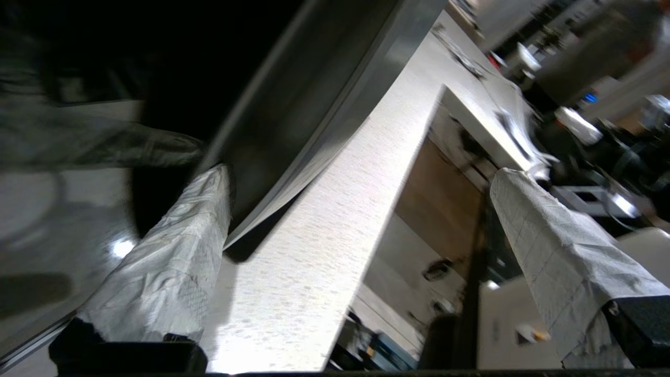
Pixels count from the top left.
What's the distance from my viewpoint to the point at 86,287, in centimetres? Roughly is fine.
Roughly 19 cm.

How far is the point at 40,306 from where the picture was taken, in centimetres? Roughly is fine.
Roughly 18 cm.

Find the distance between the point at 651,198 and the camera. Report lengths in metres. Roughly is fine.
Roughly 0.53 m.

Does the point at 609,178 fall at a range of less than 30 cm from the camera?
No.

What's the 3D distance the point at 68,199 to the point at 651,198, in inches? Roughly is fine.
Roughly 29 in.

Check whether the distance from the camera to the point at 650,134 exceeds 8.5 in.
Yes.

